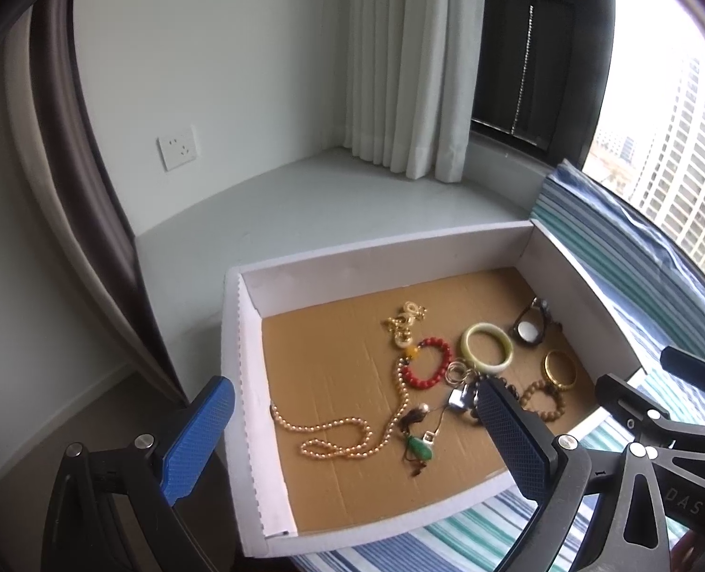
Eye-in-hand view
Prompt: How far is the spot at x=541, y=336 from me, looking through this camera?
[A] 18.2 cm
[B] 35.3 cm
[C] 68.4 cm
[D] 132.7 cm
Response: B

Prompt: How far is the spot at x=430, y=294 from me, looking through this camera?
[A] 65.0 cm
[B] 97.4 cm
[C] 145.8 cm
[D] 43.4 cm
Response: D

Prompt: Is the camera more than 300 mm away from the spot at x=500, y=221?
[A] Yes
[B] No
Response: A

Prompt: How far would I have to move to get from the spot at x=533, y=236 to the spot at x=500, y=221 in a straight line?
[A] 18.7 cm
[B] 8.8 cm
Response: A

